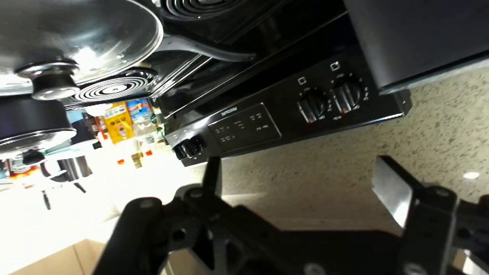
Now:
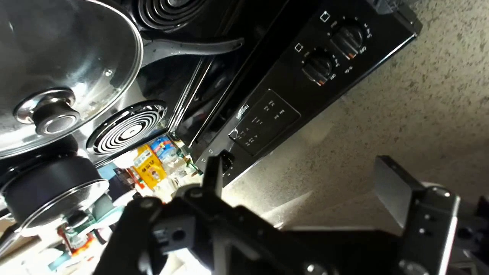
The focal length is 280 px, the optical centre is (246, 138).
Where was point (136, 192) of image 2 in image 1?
[98, 141]
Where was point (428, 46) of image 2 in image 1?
[409, 120]
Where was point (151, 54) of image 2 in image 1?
[165, 45]
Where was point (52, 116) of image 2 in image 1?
[53, 88]
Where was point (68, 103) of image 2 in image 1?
[72, 75]
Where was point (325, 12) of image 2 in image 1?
[337, 62]
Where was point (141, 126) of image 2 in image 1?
[126, 87]
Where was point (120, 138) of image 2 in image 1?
[101, 92]
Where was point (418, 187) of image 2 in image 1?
on the gripper
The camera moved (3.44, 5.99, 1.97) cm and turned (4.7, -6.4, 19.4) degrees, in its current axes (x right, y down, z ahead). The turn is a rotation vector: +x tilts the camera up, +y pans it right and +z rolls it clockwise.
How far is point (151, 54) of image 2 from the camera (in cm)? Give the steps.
In image 1: (165, 45)
Lens distortion: small
Without the rotation = (165, 45) rotated by (-4.7, 6.4, -19.4) degrees = (178, 97)
Parallax in y = 97 - 54 = 43 px
Pixels from centre = 97 - 138 = -41 px
Depth = (focal length × move down - pixels from centre × move ahead) / parallax = (280 × 5.99 - (-41) × 1.97) / 43 = (1677.2 - (-80.77)) / 43 = 1757.97 / 43 = 40.9 cm
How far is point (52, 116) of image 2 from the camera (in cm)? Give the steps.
In image 1: (53, 88)
Lens distortion: small
Without the rotation = (53, 88) rotated by (-4.7, 6.4, -19.4) degrees = (94, 171)
Parallax in y = 171 - 116 = 55 px
Pixels from centre = 171 - 138 = 33 px
Depth = (focal length × move down - pixels from centre × move ahead) / parallax = (280 × 5.99 - 33 × 1.97) / 55 = (1677.2 - 65.01) / 55 = 1612.19 / 55 = 29.3 cm
